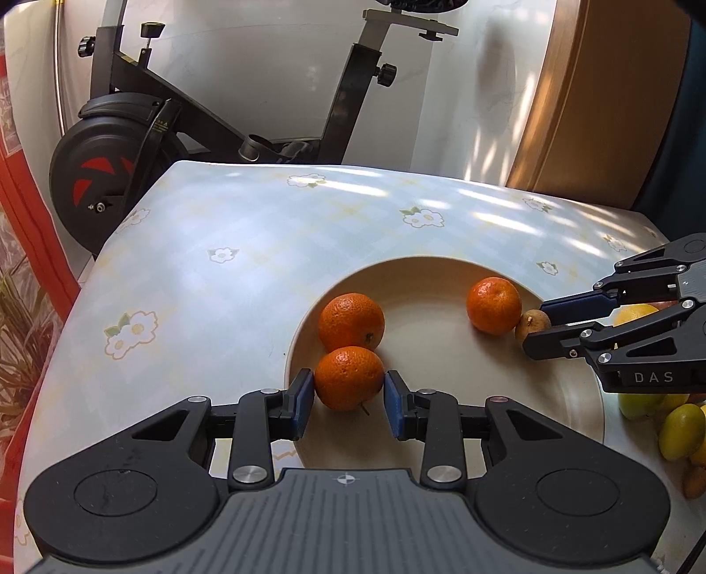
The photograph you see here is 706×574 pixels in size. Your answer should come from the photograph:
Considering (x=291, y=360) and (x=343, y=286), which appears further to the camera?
(x=343, y=286)

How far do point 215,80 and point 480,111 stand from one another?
0.748 metres

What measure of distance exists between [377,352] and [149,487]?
163mm

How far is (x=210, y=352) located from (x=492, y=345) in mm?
189

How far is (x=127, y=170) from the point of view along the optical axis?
61.8cm

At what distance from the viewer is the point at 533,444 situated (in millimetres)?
64

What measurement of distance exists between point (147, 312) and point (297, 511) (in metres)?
0.211

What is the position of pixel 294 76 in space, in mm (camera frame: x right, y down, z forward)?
(-168, -651, 797)

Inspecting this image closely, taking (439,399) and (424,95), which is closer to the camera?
(439,399)

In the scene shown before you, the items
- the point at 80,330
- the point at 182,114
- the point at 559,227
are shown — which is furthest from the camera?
the point at 182,114

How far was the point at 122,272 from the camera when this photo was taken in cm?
23.0

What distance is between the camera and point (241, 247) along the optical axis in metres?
0.264

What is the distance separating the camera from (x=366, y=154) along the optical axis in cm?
101.6

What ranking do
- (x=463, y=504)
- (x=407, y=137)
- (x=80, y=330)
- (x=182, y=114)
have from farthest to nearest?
(x=407, y=137)
(x=182, y=114)
(x=80, y=330)
(x=463, y=504)

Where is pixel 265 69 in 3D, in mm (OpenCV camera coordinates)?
(-253, -667, 765)

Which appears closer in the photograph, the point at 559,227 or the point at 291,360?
the point at 291,360

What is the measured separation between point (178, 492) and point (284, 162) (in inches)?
21.34

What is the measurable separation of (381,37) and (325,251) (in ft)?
1.883

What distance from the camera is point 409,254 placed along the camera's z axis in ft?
0.915

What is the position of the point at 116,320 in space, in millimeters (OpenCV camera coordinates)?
(-174, 18, 196)

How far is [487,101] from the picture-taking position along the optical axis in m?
0.560

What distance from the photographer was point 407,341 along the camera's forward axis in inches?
8.22

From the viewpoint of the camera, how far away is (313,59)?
76.4 cm
